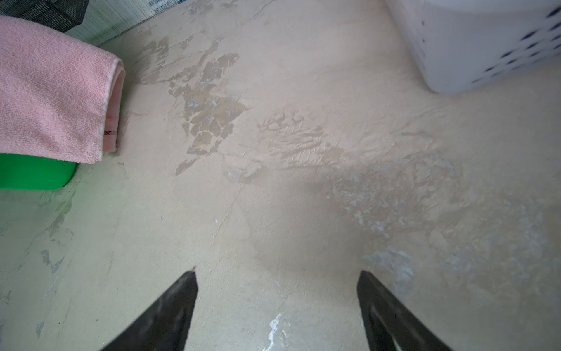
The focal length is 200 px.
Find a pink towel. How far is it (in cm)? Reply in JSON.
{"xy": [61, 77], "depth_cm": 27.8}
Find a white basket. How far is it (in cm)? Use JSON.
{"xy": [474, 41], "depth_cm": 9.7}
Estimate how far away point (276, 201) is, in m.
0.186
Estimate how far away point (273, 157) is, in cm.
20.2
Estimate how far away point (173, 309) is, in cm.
7.4
